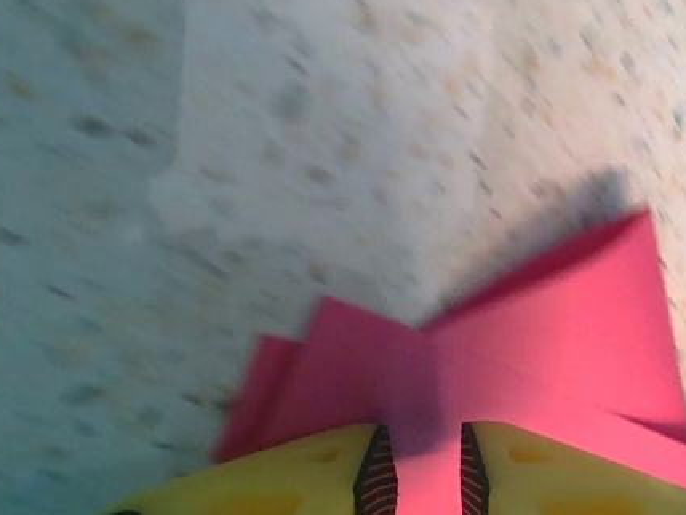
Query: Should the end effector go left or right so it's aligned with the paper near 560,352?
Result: Looks like right.
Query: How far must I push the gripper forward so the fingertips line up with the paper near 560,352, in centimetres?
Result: 1.7 cm from the fingertips.
